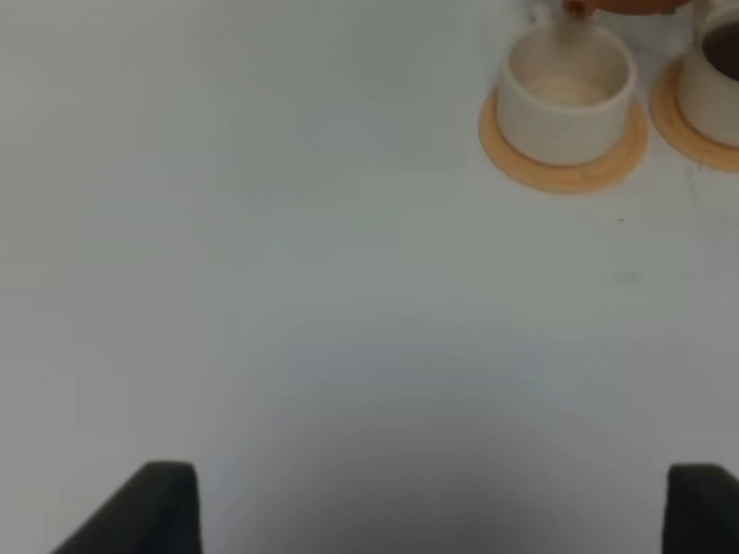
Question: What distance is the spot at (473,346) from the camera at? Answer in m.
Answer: About 0.395 m.

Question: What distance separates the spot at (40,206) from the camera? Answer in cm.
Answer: 43.9 cm.

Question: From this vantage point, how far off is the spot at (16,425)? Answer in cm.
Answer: About 38.2 cm from the camera.

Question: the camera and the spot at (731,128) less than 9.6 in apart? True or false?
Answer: False.

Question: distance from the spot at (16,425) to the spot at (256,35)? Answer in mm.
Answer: Approximately 214 mm.

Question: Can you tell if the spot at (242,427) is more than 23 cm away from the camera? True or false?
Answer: True.

